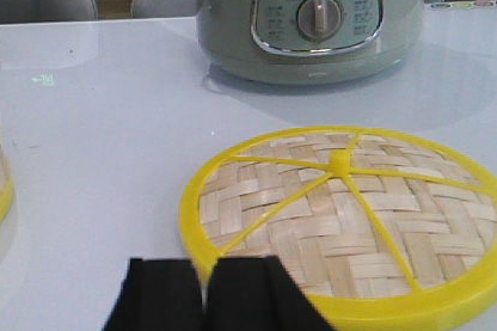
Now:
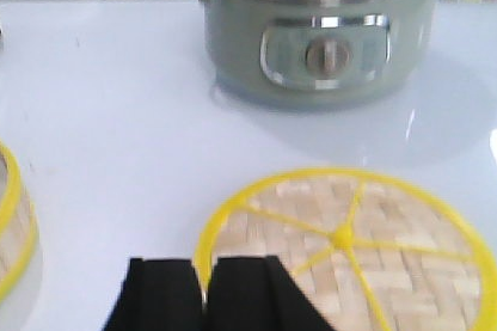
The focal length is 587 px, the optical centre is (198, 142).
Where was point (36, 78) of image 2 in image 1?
[27, 77]
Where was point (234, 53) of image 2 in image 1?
[225, 30]
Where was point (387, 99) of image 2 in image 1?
[385, 79]
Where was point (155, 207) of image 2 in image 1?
[142, 170]
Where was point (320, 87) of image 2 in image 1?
[313, 53]
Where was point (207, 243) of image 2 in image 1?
[194, 191]
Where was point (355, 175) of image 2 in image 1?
[353, 129]
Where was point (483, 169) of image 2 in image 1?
[489, 127]
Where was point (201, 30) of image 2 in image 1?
[195, 36]
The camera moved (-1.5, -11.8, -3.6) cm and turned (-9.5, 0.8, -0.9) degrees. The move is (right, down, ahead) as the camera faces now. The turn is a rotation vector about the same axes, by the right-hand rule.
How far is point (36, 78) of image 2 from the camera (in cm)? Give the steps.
Match in image 1: (27, 77)
Lens distortion: small
Without the rotation = (27, 77) rotated by (9.5, -0.8, 0.9) degrees = (14, -28)
Disparity in y = -28 − 78 = -106 px
Pixels from centre = -28 − 142 = -170 px
Depth = (focal length × move down − pixels from centre × move ahead) / disparity = (587 × (-11.8) − (-170) × (-3.6)) / (-106) = (-6926.6 − 612) / (-106) = -7538.6 / (-106) = 71.1 cm
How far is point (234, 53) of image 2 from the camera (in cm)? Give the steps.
Match in image 1: (225, 30)
Lens distortion: small
Without the rotation = (225, 30) rotated by (9.5, -0.8, 0.9) degrees = (220, -75)
Disparity in y = -75 − 53 = -128 px
Pixels from centre = -75 − 142 = -217 px
Depth = (focal length × move down − pixels from centre × move ahead) / disparity = (587 × (-11.8) − (-217) × (-3.6)) / (-128) = (-6926.6 − 781.2) / (-128) = -7707.8 / (-128) = 60.2 cm
